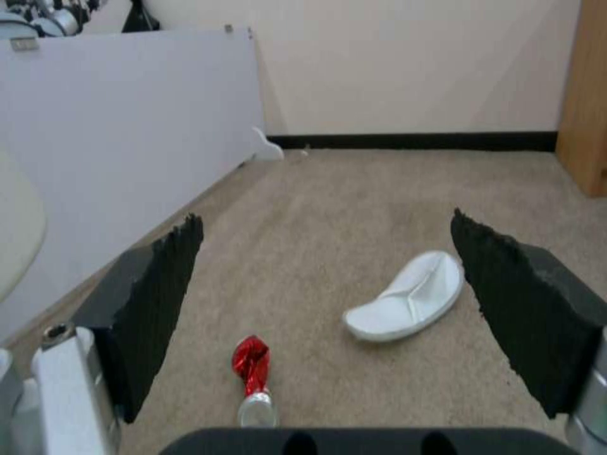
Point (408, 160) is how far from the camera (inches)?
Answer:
The camera is 44.3 inches from point (408, 160).
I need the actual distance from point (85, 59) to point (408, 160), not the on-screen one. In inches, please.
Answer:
Looks like 38.8 inches.
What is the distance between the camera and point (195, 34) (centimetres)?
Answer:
Point (195, 34) sits about 101.6 centimetres away.
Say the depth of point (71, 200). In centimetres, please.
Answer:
Looks like 70.1 centimetres.
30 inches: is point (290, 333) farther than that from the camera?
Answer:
No
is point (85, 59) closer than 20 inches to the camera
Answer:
No
